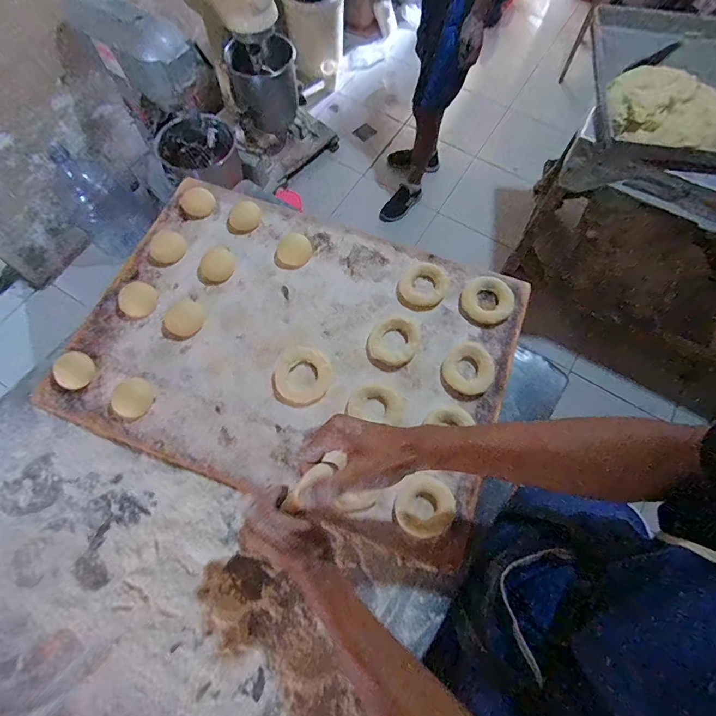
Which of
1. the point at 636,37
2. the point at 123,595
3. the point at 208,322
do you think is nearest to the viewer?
the point at 123,595

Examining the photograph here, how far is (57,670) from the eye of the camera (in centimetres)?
43.7

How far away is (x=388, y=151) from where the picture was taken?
1.960m

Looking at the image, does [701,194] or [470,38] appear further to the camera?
[470,38]

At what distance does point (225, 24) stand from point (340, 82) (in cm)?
102.3

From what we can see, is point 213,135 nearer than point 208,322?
No

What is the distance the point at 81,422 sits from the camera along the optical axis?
0.525 m

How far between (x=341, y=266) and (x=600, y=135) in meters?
0.814

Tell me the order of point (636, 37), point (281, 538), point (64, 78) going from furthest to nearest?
1. point (64, 78)
2. point (636, 37)
3. point (281, 538)

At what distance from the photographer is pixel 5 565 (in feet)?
1.553

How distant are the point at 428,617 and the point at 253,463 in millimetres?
279

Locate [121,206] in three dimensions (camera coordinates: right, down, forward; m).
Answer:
(-0.978, -0.628, 1.633)

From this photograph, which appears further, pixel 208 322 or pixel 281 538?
pixel 208 322

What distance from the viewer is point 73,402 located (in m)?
0.532

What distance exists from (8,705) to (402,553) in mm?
458

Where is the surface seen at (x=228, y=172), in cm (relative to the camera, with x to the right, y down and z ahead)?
(-52.7, -75.6, 160.6)

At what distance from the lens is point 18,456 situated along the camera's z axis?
514mm

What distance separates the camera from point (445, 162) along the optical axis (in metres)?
1.775

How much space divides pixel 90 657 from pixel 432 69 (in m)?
1.786

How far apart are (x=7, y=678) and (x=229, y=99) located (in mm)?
1904

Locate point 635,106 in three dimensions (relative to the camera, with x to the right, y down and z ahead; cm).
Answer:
(65.5, -59.4, 93.2)

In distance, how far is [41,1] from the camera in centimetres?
126.8

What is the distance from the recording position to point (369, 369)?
0.553 metres
